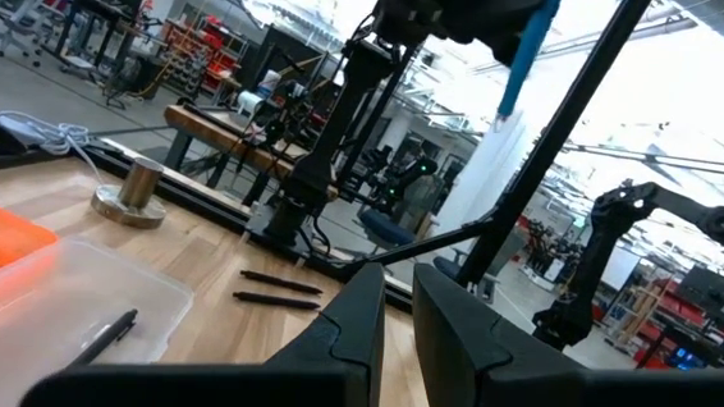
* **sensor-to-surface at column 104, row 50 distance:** 4.89m
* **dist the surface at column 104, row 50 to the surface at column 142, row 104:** 0.71m
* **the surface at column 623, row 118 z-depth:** 4.59m
